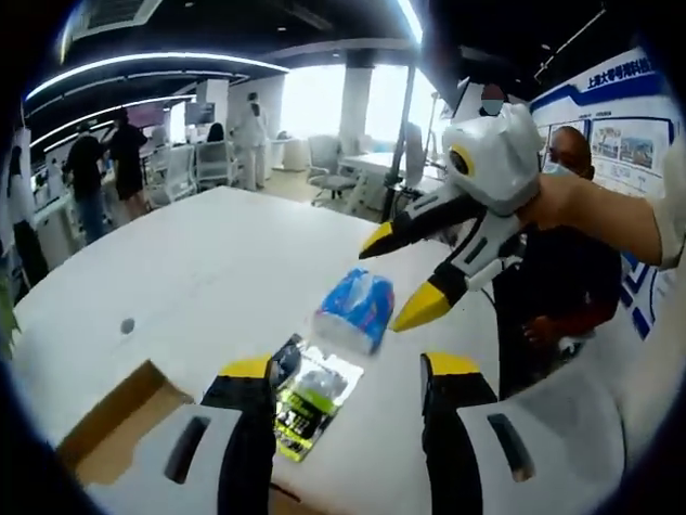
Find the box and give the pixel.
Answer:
(107,436)

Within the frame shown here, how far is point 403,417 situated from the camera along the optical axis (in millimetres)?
230

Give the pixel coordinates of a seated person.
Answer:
[569,268]

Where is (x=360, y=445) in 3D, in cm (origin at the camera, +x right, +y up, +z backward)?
(1.8, -21.7, -19.8)

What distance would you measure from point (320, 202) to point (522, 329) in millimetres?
2633

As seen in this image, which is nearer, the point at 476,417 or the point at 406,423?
the point at 476,417

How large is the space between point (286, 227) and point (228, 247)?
0.188 m

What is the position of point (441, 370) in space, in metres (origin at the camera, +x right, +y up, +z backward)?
(0.044, -0.051, -0.087)

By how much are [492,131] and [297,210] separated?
27.64 inches

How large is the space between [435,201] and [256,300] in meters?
0.334

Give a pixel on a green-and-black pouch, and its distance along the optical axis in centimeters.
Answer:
[310,398], 24.6 centimeters

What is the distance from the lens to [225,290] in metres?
0.400

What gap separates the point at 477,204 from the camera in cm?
17.5

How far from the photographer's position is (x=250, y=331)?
0.329 m

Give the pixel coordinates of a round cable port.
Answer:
(128, 324)

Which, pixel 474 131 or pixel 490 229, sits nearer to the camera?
pixel 474 131

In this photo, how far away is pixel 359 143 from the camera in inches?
136.94

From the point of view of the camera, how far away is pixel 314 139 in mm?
2524

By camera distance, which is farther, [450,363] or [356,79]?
[356,79]

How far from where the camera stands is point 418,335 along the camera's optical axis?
353 mm

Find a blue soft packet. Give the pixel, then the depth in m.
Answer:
[352, 306], 0.324 m

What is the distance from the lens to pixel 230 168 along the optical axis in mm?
2593
